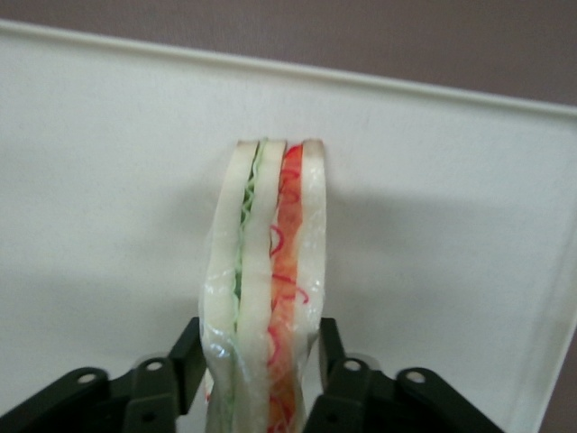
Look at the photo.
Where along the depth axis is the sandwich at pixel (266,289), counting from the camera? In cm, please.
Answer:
13.9 centimetres
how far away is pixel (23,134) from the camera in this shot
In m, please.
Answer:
0.187 metres
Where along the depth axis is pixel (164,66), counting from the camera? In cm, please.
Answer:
18.1 centimetres
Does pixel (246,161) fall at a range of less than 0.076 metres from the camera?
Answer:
no
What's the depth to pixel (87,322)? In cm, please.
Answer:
21.3 centimetres
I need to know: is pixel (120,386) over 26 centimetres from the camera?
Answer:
no
